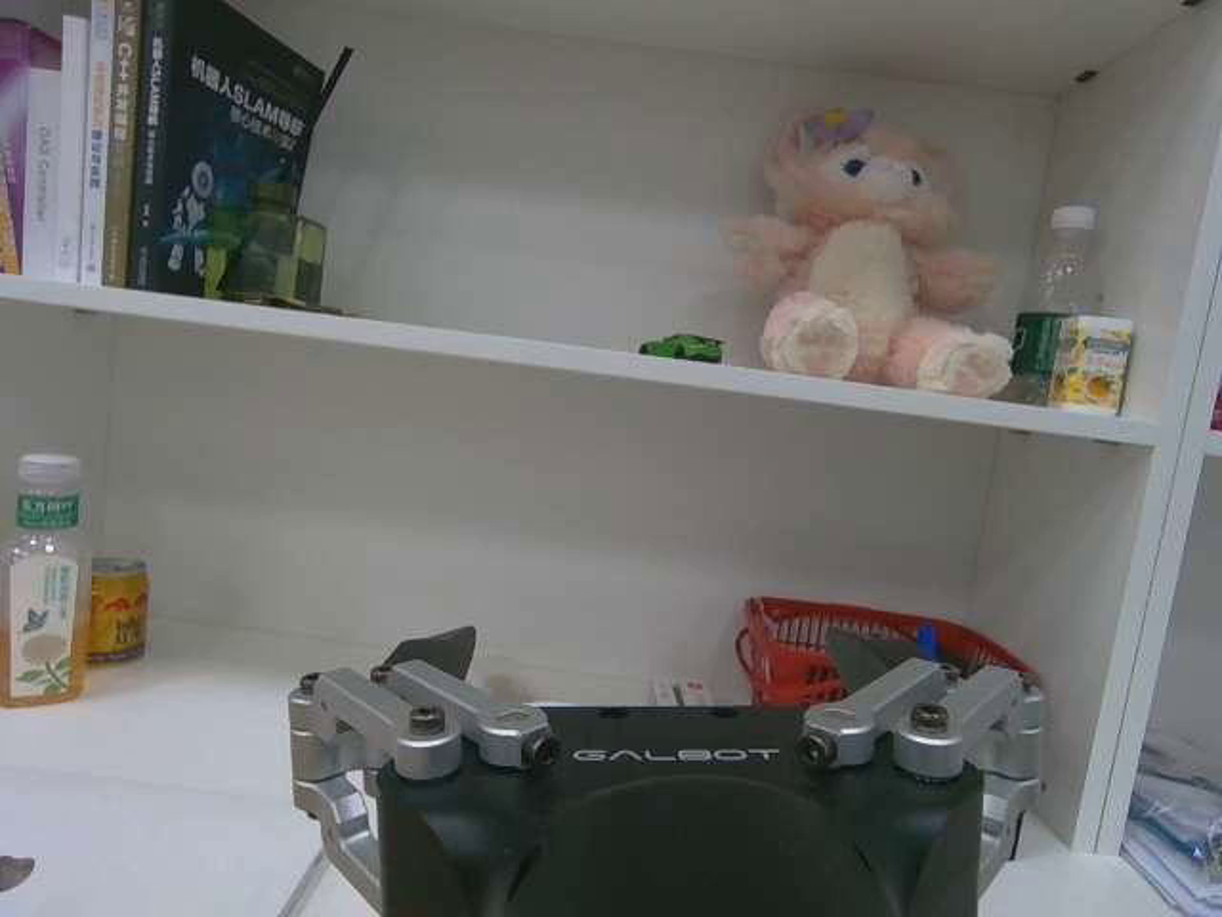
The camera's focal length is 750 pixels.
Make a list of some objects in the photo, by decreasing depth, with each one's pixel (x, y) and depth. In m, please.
- gold drink can: [119, 587]; 0.698 m
- book: [228, 109]; 0.672 m
- pink plush toy: [858, 262]; 0.672 m
- red plastic basket: [783, 656]; 0.658 m
- clear plastic water bottle: [1068, 281]; 0.650 m
- book: [39, 232]; 0.620 m
- green toy car: [674, 346]; 0.618 m
- book: [90, 272]; 0.617 m
- yellow white can: [1093, 358]; 0.603 m
- clear plastic water bottle: [44, 566]; 0.603 m
- book: [75, 39]; 0.598 m
- book: [128, 37]; 0.597 m

